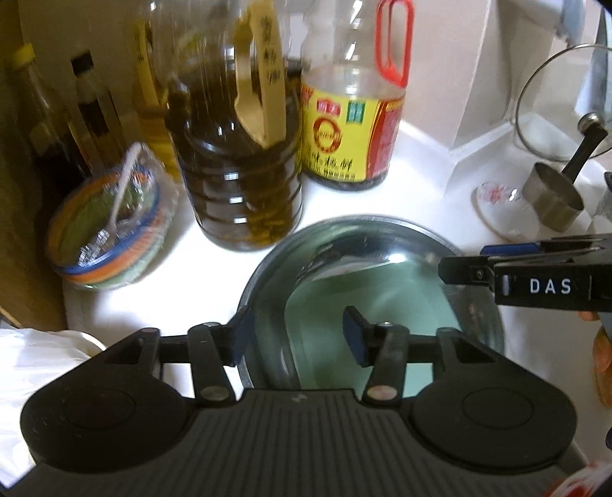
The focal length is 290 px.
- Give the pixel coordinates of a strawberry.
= Not visible.
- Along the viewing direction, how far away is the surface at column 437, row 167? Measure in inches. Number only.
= 12.2
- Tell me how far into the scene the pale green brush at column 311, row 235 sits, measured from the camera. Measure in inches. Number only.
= No pale green brush visible.
